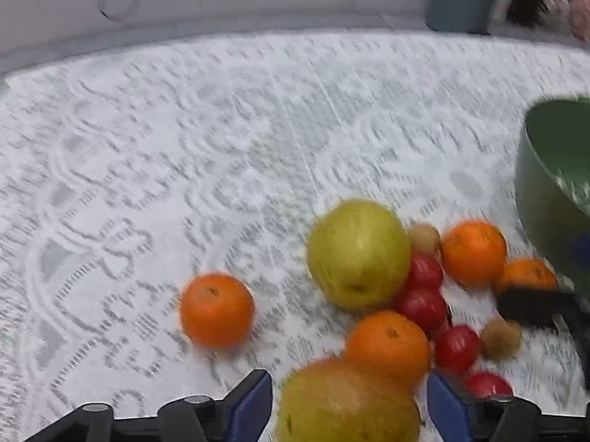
<question>If this photo were rotated a quarter turn counterclockwise, would the yellow-red mango end up above or below the lone orange at (216, 311)?</question>
<answer>above</answer>
<question>If the green pear is struck on the side facing away from the lone orange at (216, 311), which way does it get knocked from the camera's view, left or right?</question>
<answer>left</answer>
